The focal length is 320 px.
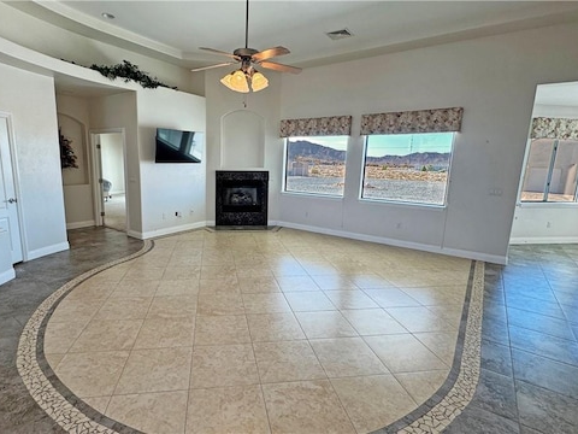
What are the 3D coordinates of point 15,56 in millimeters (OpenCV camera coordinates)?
(-3415, -2003, 3616)

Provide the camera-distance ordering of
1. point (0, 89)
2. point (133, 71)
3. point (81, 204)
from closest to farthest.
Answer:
point (0, 89) < point (133, 71) < point (81, 204)

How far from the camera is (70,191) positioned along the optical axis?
6.33 metres

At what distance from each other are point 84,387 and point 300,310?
6.84 ft

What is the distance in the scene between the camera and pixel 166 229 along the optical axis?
6.46 metres

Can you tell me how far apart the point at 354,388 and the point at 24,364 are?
2519 mm

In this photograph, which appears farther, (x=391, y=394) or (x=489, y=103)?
(x=489, y=103)

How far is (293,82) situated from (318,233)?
3.29 meters

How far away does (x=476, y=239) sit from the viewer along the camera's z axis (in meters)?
5.73

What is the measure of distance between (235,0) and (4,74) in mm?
3229

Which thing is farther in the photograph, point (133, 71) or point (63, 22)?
point (133, 71)

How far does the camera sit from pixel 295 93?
6.95 m

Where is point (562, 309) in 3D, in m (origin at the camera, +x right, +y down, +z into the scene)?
(3.05, 1.04, 3.99)

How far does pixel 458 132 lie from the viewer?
5.62 m

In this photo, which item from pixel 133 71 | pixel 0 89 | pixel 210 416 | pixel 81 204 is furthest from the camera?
pixel 81 204

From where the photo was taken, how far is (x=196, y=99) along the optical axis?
663cm

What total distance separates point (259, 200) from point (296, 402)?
558 centimetres

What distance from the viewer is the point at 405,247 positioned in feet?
20.5

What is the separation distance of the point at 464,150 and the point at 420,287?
268 centimetres

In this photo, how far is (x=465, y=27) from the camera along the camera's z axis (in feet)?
16.3

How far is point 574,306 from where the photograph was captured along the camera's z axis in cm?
407

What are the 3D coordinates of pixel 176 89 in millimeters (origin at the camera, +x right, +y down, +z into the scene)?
(-2390, -2668, 6483)
